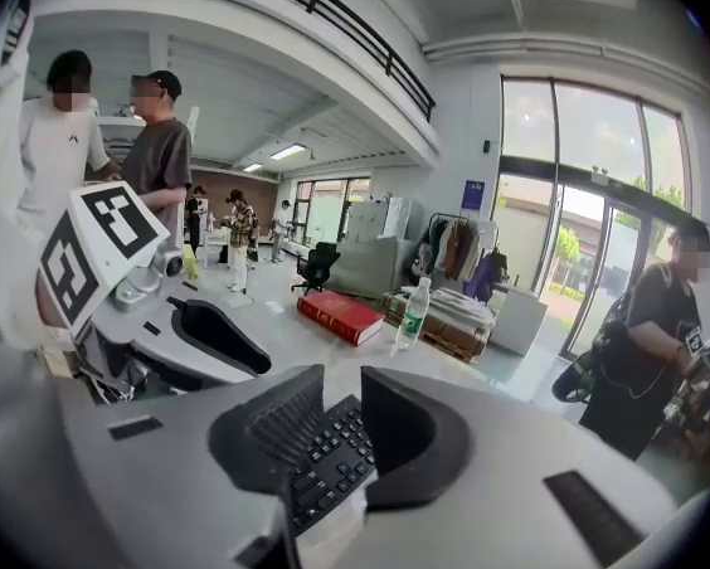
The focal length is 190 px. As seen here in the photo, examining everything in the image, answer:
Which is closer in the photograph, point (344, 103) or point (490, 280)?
point (344, 103)

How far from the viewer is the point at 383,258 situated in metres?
3.142

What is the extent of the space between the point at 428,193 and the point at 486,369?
2.862 metres

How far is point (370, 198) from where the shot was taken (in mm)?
3894

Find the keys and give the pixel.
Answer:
(334, 463)

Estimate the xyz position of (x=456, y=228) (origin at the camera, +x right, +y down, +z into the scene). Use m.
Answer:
(1.473, -0.792, 2.542)

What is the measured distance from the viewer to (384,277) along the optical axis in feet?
10.306

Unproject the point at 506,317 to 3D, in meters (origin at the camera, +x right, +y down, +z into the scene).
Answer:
(2.127, 0.481, 2.313)

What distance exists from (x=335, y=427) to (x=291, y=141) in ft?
15.002

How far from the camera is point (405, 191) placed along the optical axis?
3.384 metres

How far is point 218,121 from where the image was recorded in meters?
2.252

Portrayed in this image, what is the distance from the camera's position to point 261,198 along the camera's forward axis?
5379 mm

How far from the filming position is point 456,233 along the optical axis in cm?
254.2

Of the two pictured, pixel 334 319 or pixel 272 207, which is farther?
pixel 272 207

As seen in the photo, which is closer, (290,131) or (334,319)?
(334,319)

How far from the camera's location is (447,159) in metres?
2.796

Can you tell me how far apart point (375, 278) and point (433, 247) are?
3.521ft

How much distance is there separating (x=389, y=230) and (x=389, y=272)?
0.778 metres
